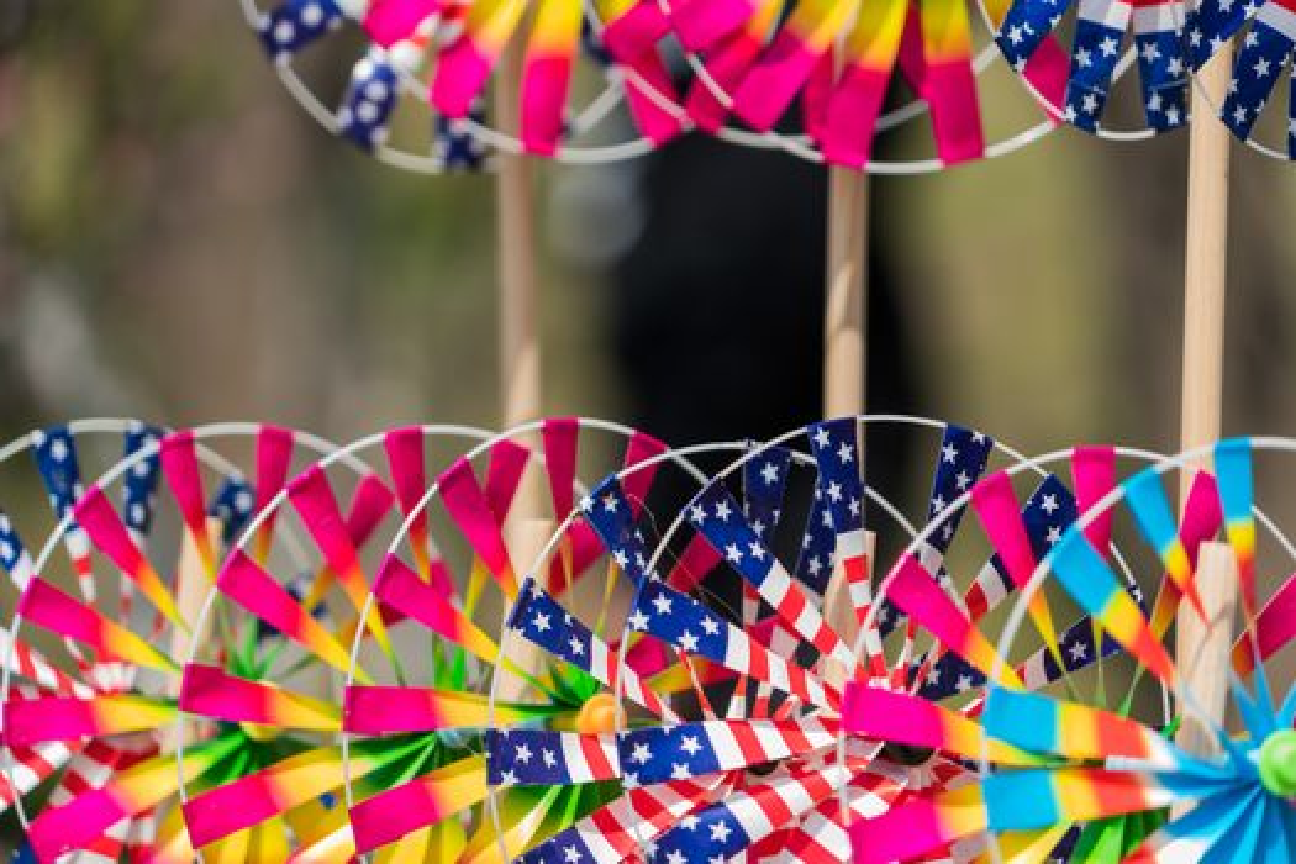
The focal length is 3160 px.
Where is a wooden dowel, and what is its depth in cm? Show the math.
Location: (1205, 398)
Opposite edges: (1205, 749), (1225, 48)
Apparent span = √((1225 - 1205)² + (749 - 48)²) = 701 px
True span ≈ 19.0 cm
Depth = focal length × true span / apparent span = 3160 × 19.0 / 701 = 85.6 cm
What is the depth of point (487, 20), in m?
0.986
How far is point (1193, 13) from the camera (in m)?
0.864
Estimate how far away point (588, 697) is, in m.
0.907
